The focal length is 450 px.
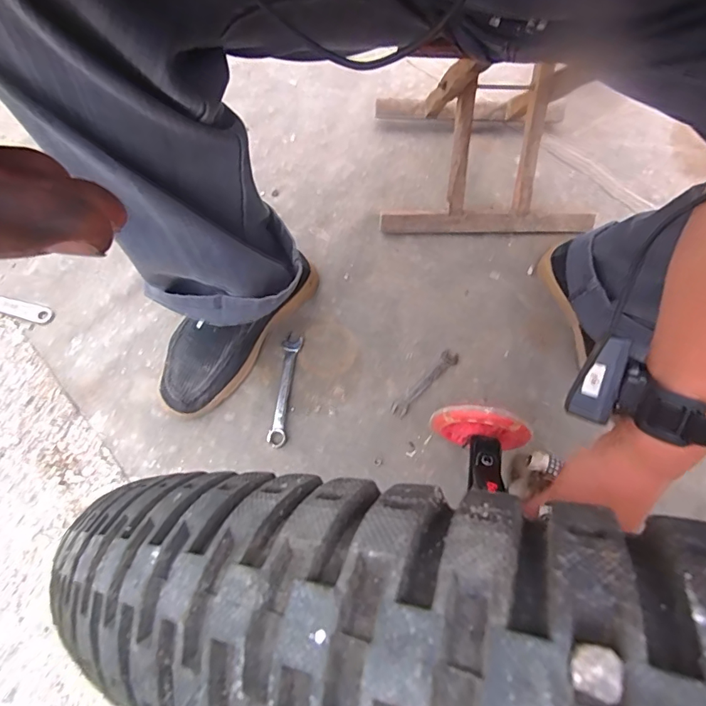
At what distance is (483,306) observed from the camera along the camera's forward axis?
0.652 m

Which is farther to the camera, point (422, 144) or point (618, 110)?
point (618, 110)

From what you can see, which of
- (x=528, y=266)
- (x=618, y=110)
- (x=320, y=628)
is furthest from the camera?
(x=618, y=110)

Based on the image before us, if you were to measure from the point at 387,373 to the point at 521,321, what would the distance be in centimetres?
21.2

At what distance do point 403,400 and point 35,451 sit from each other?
0.458 metres

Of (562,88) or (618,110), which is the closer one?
(562,88)

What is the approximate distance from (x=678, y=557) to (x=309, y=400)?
526 millimetres

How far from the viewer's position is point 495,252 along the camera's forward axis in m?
0.680

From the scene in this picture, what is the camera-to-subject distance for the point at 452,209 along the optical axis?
0.659 meters

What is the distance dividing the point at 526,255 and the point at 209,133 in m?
0.507

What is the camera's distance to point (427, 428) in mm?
574

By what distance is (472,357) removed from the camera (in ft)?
2.024

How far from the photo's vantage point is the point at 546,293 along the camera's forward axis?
26.33 inches

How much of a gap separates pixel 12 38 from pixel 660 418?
44.9 cm

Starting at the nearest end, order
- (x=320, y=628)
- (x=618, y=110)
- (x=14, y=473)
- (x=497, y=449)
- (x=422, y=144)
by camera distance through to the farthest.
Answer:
(x=320, y=628) < (x=497, y=449) < (x=14, y=473) < (x=422, y=144) < (x=618, y=110)

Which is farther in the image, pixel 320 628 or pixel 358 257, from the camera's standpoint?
pixel 358 257

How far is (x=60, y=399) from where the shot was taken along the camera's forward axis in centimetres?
57.9

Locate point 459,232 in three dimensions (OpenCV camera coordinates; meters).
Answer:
(0.162, -0.184, 0.692)

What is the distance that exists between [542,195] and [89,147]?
0.652m

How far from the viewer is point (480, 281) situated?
2.193 feet

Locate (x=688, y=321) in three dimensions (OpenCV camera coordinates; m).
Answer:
(0.222, -0.021, 0.299)

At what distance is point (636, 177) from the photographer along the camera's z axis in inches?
29.44

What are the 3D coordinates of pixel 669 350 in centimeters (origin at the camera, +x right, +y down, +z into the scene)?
(22.0, -0.2, 31.4)
